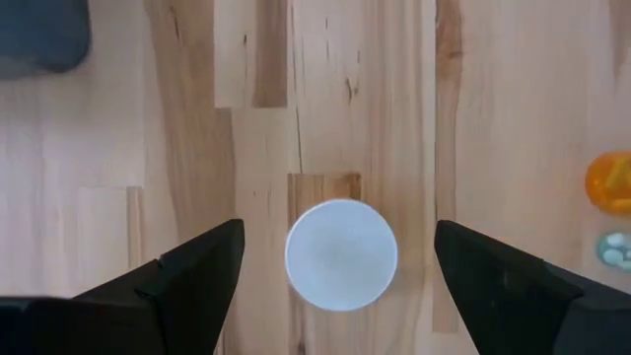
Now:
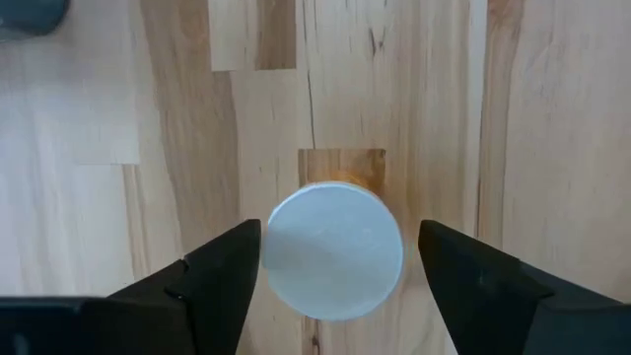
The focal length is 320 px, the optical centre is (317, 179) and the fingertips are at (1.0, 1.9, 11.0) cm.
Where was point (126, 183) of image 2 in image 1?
[129, 204]
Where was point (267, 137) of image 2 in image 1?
[261, 164]
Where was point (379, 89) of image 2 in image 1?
[354, 126]
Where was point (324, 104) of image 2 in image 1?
[310, 136]
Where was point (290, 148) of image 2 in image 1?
[281, 173]
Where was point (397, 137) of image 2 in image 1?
[370, 165]
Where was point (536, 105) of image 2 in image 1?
[476, 142]
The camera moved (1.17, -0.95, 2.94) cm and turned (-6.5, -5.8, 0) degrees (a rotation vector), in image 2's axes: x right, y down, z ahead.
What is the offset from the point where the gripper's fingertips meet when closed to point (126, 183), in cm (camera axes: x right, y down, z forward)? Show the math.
Same point in image 1: (129, 204)
Lens distortion: small
Without the rotation = (129, 204) rotated by (6.5, 5.8, 0) degrees = (171, 167)
Disparity in x = 171 − 126 = 45 px
Pixels from centre = 171 − 317 = -146 px
Depth = (focal length × move right − pixels from centre × move ahead) / disparity = (320 × 1.17 − (-146) × 2.94) / 45 = (374.4 − (-429.24)) / 45 = 803.64 / 45 = 17.9 cm
Right of the camera = (x − centre x) × depth / focal length = (126 − 317) × 17.9 / 320 = -10.7 cm
Down from the camera = (y − centre y) × depth / focal length = (183 − 179) × 17.9 / 320 = 0.2 cm
From the fingertips = (right, down, depth) − fingertips = (-10.7, 0.2, 17.9) − (1.0, 1.9, 11.0) = (-11.7, -1.7, 6.9) cm
Is that point where the fingertips would close? no
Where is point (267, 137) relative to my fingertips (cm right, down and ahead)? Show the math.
Same point in image 1: (261, 164)
Lens distortion: small
Without the rotation = (261, 164) rotated by (6.5, 5.8, 0) degrees = (293, 128)
Disparity in x = 293 − 267 = 26 px
Pixels from centre = 293 − 317 = -24 px
Depth = (focal length × move right − pixels from centre × move ahead) / disparity = (320 × 1.17 − (-24) × 2.94) / 26 = (374.4 − (-70.56)) / 26 = 444.96 / 26 = 17.1 cm
Right of the camera = (x − centre x) × depth / focal length = (267 − 317) × 17.1 / 320 = -2.7 cm
Down from the camera = (y − centre y) × depth / focal length = (137 − 179) × 17.1 / 320 = -2.2 cm
From the fingertips = (right, down, depth) − fingertips = (-2.7, -2.2, 17.1) − (1.0, 1.9, 11.0) = (-3.7, -4.1, 6.1) cm
Is that point where the fingertips would close? no
